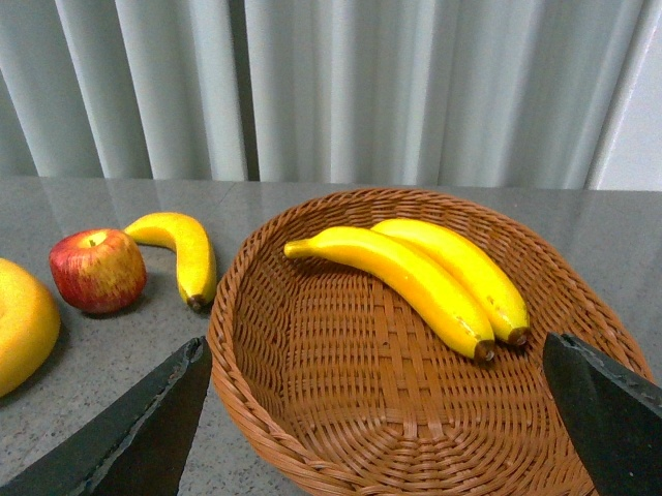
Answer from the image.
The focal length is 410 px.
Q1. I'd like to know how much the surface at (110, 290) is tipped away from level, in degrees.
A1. 89

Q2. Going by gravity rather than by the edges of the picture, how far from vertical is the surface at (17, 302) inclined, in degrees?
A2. 84

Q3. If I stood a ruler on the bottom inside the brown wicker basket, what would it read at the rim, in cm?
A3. 6

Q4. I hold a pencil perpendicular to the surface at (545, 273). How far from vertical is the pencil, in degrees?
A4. 76

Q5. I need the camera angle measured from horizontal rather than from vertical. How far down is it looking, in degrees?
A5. 29

